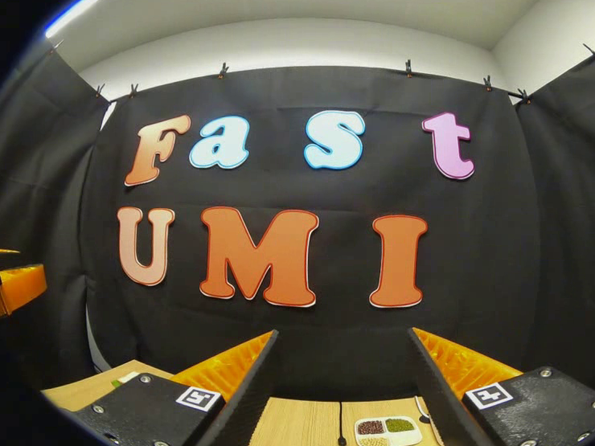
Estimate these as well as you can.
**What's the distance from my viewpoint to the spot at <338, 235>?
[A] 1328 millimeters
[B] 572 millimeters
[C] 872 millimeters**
B

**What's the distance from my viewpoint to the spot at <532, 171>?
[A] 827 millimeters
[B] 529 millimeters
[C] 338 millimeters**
B

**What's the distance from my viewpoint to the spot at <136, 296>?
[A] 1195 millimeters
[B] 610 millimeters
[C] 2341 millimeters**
B

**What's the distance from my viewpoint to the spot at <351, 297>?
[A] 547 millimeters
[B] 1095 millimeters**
A

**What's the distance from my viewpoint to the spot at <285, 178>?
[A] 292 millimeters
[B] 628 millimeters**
B

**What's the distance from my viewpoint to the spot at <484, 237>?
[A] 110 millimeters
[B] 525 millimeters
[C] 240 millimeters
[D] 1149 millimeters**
B

